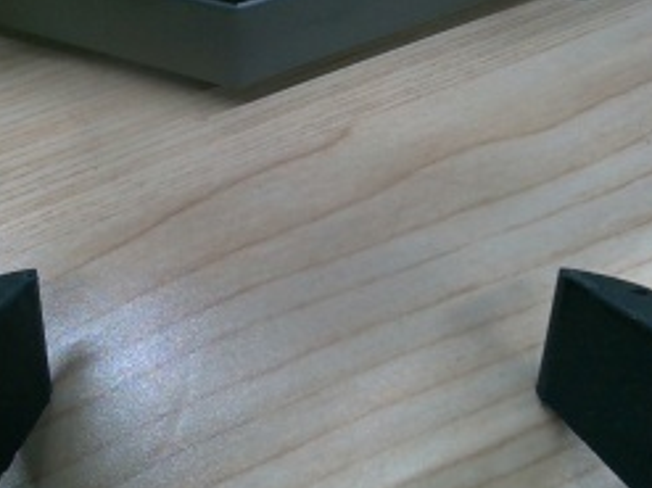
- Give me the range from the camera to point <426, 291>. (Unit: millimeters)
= 127
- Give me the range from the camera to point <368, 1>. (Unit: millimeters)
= 139
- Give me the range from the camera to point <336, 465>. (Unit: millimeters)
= 106
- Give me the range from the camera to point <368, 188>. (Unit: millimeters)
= 139
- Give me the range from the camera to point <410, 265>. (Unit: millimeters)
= 130
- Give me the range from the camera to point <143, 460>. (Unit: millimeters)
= 102
